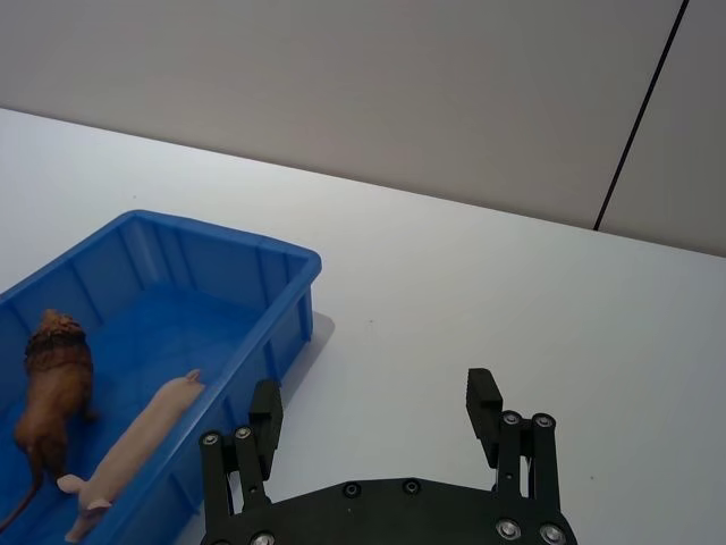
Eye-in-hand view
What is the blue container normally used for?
Holding or storing things
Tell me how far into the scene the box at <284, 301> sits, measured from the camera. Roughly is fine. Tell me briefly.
Maybe 283mm.
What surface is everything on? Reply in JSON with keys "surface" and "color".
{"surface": "smooth flat tabletop", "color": "white"}
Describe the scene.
A blue plastic bin on a white surface holds two toy animals, a brown lion and a pink pig. A black two-fingered gripper is open at the bottom of the view. Behind the surface is a plain pale wall or panel with a dark line running down it.
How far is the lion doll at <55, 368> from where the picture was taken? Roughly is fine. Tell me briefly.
259mm, roughly.
